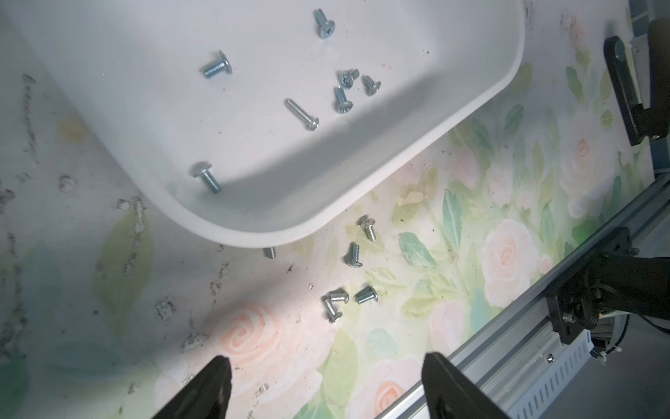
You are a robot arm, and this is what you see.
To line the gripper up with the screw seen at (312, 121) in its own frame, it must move 7cm up.
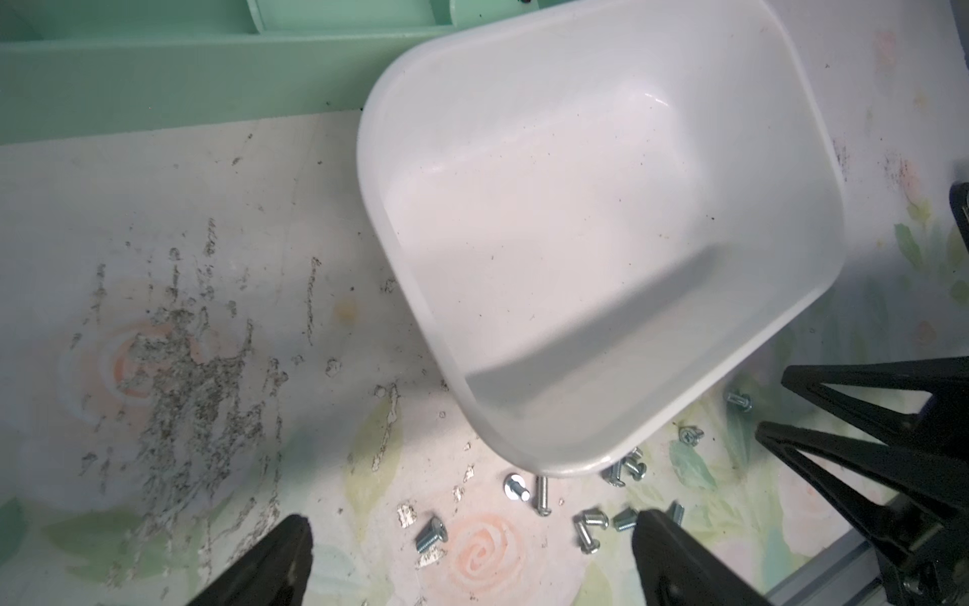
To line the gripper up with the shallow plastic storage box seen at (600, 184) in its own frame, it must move 6cm up.
